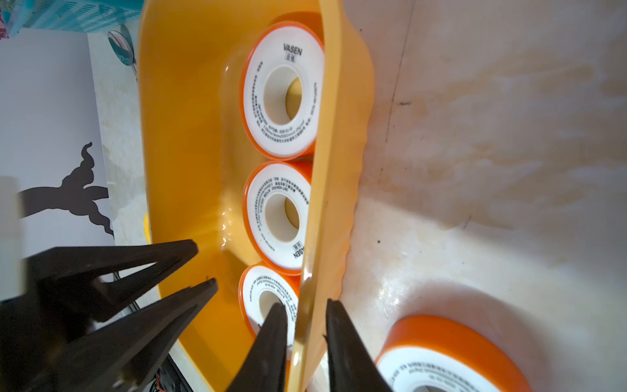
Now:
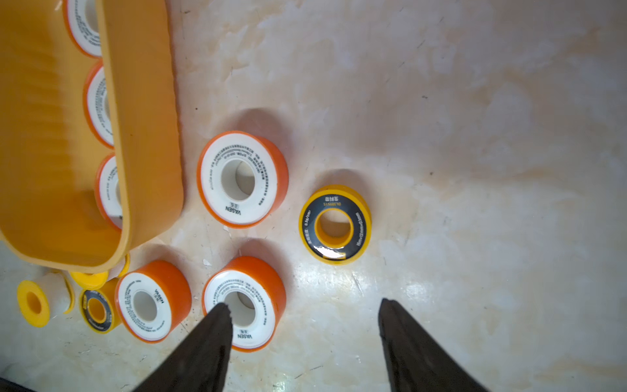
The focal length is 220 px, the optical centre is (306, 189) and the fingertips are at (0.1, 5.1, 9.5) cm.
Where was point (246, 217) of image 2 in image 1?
out of view
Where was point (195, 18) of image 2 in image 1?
[417, 116]
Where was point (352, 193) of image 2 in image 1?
out of view
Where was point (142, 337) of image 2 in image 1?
out of view
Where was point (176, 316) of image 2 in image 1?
out of view
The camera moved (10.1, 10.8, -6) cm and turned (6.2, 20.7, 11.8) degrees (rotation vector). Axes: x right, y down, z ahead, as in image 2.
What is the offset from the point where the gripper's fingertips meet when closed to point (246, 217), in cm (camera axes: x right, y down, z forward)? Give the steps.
Match in image 1: out of view, so can't triangulate
Estimated depth ≈ 17.6 cm
Right of the camera = (x − centre x) × depth ÷ focal length = (246 − 306) × 17.6 ÷ 220 = -4.8 cm
Down from the camera = (y − centre y) × depth ÷ focal length = (217 − 189) × 17.6 ÷ 220 = 2.2 cm
Offset = (right, down, depth) − fingertips = (-4.8, 2.2, 17.6) − (0.1, 5.1, 9.5) = (-4.9, -2.9, 8.1) cm
Between the fingers? no
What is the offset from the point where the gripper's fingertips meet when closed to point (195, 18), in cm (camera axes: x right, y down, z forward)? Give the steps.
Match in image 1: (417, 116)
Lens distortion: small
Corrected for the turn = (417, 116) rotated by (-6.2, -20.7, -11.8) degrees = (316, 136)
Shift in x = 316 − 195 = 121 px
Pixels from centre = 316 − 306 = 10 px
Depth = (focal length × move right − pixels from centre × move ahead) ÷ shift = (220 × 10.1 − 10 × (-6)) ÷ 121 = (2222 − (-60)) ÷ 121 = 2282 ÷ 121 = 18.9 cm
Right of the camera ≈ -9.6 cm
Down from the camera ≈ -13.8 cm
Offset = (right, down, depth) − fingertips = (-9.6, -13.8, 18.9) − (0.1, 5.1, 9.5) = (-9.7, -18.9, 9.4) cm
Between the fingers? no
